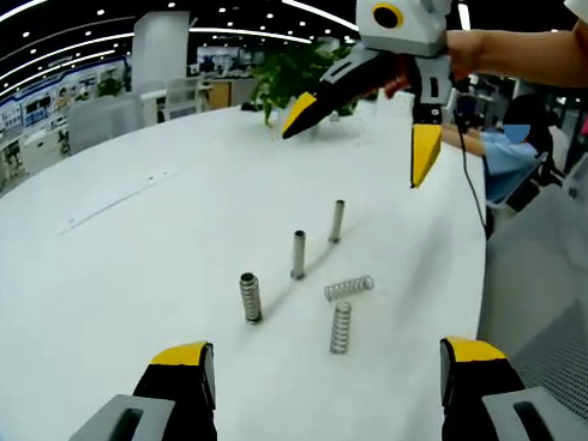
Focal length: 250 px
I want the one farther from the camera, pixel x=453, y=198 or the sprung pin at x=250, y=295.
pixel x=453, y=198
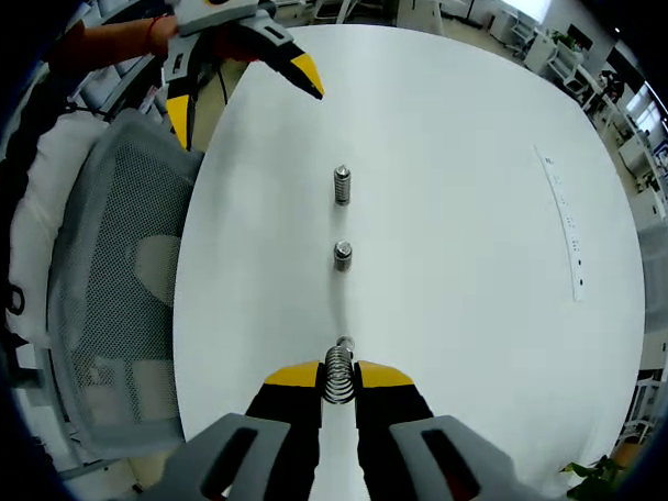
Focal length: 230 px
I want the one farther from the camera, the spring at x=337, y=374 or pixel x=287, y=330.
pixel x=287, y=330
